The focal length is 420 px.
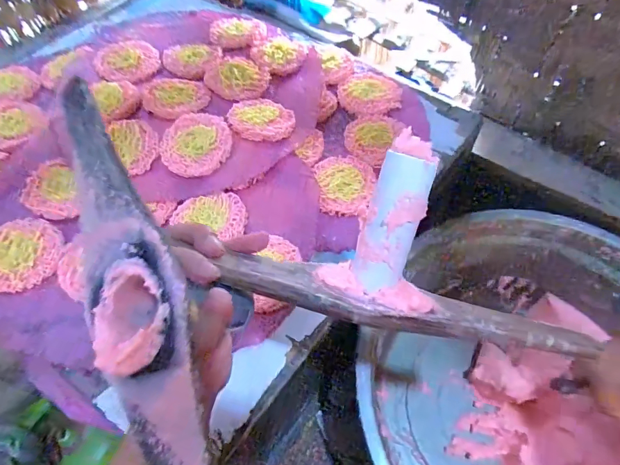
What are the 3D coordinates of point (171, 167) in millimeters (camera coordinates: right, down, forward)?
(-153, -71, 462)

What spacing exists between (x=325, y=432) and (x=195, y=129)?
1.337 feet

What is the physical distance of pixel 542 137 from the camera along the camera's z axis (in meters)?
0.708

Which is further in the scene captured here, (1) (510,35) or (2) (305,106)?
(1) (510,35)

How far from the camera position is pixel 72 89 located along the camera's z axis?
1.790ft

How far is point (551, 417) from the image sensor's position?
533 mm

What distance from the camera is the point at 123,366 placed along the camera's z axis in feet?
0.642

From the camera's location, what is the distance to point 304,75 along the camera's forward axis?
0.561m

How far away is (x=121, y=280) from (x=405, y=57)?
2.610 ft

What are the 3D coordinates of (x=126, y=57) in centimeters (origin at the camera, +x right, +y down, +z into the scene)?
(-24.1, -22.9, 55.2)

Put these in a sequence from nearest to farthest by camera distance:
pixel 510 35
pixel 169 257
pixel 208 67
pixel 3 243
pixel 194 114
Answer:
pixel 169 257 < pixel 3 243 < pixel 194 114 < pixel 208 67 < pixel 510 35

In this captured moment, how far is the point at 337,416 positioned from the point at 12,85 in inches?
22.82

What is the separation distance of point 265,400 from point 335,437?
9.51 inches

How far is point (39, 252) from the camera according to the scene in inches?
16.28

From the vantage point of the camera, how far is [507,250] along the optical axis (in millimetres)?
591

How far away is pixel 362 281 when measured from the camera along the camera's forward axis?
26.0cm

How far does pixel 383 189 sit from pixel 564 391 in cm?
41.1

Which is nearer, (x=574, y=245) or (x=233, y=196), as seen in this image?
(x=233, y=196)

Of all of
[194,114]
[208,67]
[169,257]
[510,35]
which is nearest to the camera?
[169,257]

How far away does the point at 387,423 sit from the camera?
555 millimetres

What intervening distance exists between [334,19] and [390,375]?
0.717m

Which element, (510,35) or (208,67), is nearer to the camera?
(208,67)

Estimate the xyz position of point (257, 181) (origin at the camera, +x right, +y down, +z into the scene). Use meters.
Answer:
(-0.057, -0.056, 0.461)
